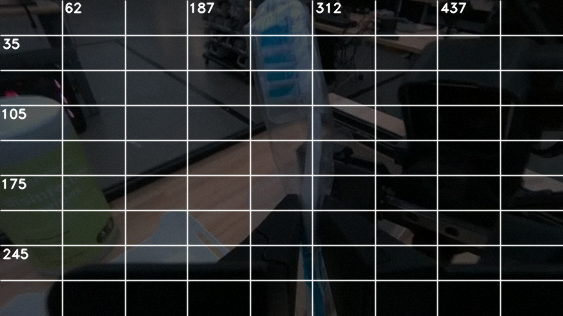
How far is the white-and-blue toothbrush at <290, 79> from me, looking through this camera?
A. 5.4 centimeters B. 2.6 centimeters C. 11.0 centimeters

C.

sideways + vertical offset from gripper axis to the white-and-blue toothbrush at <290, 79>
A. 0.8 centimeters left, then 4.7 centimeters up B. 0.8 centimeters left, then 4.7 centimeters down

A.

